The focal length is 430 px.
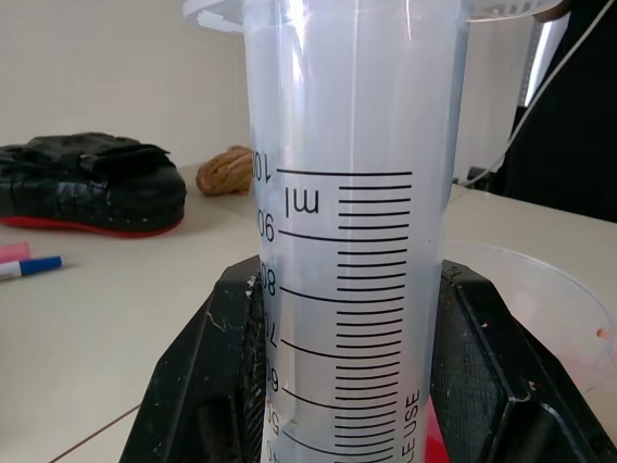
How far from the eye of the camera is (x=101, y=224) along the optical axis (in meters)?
0.433

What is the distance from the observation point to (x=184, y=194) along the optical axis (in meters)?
0.490

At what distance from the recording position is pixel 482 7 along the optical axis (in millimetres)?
74

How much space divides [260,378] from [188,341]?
0.75 inches

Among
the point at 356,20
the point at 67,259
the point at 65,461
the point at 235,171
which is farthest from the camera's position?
the point at 235,171

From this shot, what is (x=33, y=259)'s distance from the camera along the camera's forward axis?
1.215 feet

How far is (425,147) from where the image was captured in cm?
7.0

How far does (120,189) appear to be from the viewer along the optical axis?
427 mm

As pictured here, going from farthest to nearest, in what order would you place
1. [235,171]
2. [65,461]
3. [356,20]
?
1. [235,171]
2. [65,461]
3. [356,20]

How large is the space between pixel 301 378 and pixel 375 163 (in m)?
0.043

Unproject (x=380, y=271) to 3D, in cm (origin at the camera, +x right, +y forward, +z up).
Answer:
(1.2, 7.2, -0.7)

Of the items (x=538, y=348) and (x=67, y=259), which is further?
(x=67, y=259)

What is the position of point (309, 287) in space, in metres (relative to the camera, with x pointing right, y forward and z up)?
(0.000, 0.075, -0.010)

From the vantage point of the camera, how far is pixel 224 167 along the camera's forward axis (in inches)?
22.38

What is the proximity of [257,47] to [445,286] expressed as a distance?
55 mm

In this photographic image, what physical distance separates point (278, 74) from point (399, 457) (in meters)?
0.077

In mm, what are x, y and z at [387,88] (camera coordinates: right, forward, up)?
(12, 67, 22)

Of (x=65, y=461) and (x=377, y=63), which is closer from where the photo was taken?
(x=377, y=63)

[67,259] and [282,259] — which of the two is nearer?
[282,259]

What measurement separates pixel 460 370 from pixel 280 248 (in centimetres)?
3.7

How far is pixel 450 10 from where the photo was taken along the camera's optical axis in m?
0.067

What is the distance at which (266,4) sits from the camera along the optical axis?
6.9 centimetres

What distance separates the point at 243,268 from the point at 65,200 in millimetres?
410
